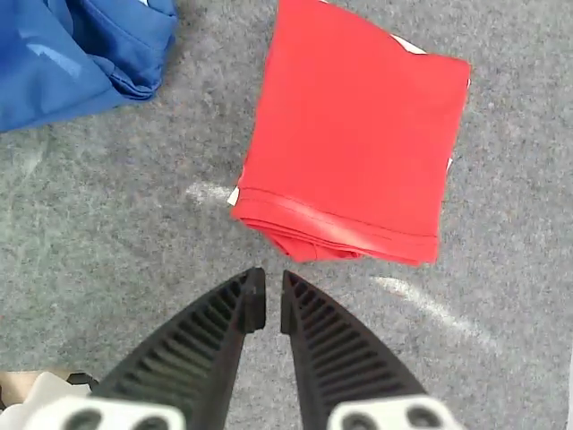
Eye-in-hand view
- 3D distance between the red shirt at [358, 134] and the point at [197, 340]: 19.8 cm
- the point at [246, 235] ↔ the point at [63, 307] distance: 12.6 cm
- sensor-to-point at [532, 150] distance: 38.1 cm
- depth at the red shirt at [358, 134]: 26.5 cm
